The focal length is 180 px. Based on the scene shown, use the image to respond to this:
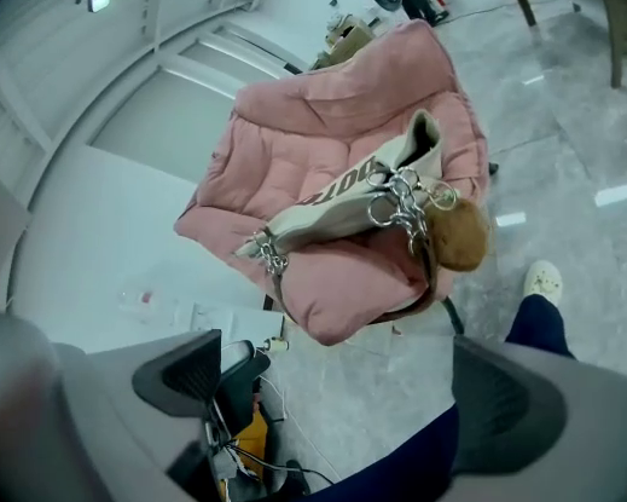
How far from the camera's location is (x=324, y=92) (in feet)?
1.39

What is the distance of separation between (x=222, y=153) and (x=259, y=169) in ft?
0.48

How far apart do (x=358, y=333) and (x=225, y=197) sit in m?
0.81

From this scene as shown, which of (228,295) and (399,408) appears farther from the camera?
(228,295)

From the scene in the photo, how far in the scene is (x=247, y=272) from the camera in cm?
41.7

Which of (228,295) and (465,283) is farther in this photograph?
(228,295)

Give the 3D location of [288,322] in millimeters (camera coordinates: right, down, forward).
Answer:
(-214, 588, 1446)

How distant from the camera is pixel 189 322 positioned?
1123mm

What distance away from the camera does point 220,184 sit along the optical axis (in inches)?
22.66

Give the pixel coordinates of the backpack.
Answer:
(346, 192)

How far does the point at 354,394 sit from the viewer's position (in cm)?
71.1

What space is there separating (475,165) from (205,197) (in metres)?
0.74

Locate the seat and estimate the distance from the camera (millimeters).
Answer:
[315, 126], 535 millimeters

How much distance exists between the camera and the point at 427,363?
0.51 metres

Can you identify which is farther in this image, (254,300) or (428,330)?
(254,300)

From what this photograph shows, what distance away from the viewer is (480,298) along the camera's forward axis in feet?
1.43

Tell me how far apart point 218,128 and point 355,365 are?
269.2cm

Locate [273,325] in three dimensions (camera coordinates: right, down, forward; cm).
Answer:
(-33.6, 61.9, 144.0)

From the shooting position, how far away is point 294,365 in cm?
119.8
